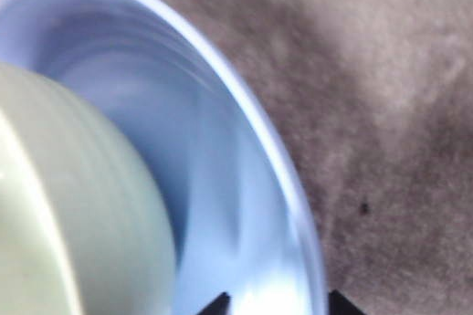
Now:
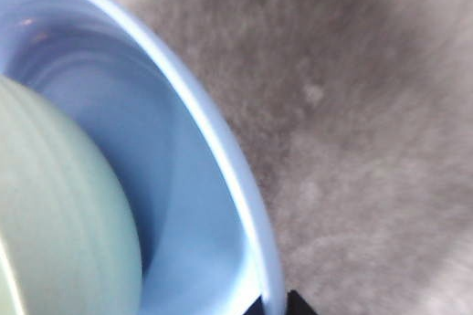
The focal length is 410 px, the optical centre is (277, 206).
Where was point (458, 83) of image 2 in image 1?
out of view
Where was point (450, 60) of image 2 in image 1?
out of view
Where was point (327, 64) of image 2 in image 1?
out of view
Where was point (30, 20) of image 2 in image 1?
out of view
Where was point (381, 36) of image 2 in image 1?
out of view
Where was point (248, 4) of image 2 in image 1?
out of view
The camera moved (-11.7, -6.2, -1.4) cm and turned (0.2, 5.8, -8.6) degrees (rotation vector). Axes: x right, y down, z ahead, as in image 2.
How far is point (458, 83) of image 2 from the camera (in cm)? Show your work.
In image 1: out of view, so can't triangulate
Estimated depth ≈ 14.9 cm
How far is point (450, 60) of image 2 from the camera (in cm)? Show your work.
In image 1: out of view, so can't triangulate
Estimated depth ≈ 15.0 cm
